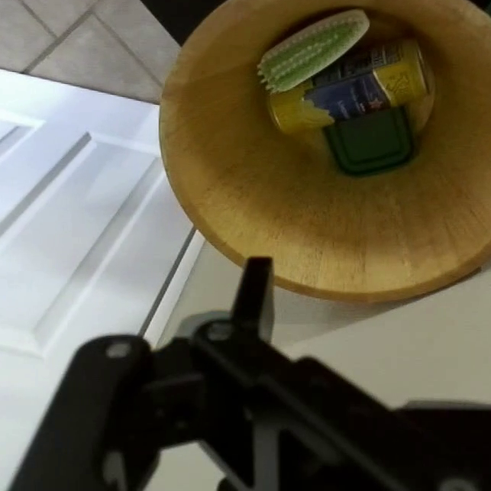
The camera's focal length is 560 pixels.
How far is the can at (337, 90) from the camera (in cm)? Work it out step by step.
Real span ≈ 14.7 cm
Edge pixels: (269, 109), (424, 66)
Span in pixels = √((424 - 269)² + (109 - 66)²) = 161 px
Depth = focal length × real span / span in pixels = 560 × 14.7 / 161 = 51.1 cm
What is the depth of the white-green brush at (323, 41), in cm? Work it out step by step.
Real span ≈ 10.6 cm
Edge pixels: (262, 81), (365, 15)
Span in pixels = √((365 - 262)² + (81 - 15)²) = 122 px
Depth = focal length × real span / span in pixels = 560 × 10.6 / 122 = 48.7 cm
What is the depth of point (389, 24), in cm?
51.4
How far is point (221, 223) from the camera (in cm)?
52.2
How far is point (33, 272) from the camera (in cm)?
98.8
